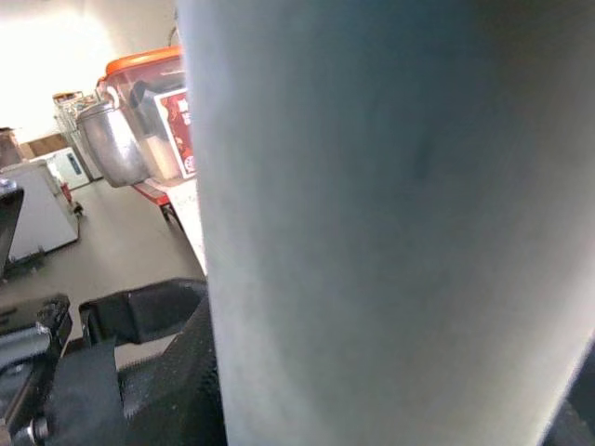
Query: What's the range from the camera to point (404, 349), in metres?
Result: 0.051
Query: Find the distance between point (381, 93) and the leg near (390, 224). (in metres)
Result: 0.015
Query: Let me know the depth of the leg near (390, 224). (in metres)
Result: 0.045
Query: Could you work out the distance between point (444, 130) and point (560, 243), in metres?
Result: 0.021
Query: Tell me how far into the scene point (560, 243) sits, measured from the camera. (in metres)
Result: 0.046
Query: I want to know how far point (350, 282) is from the camera. (in metres)
Result: 0.048
Query: Depth estimate for point (300, 389), please. (in metres)
Result: 0.057
Query: Let me know the depth of point (296, 176). (in metres)
Result: 0.046
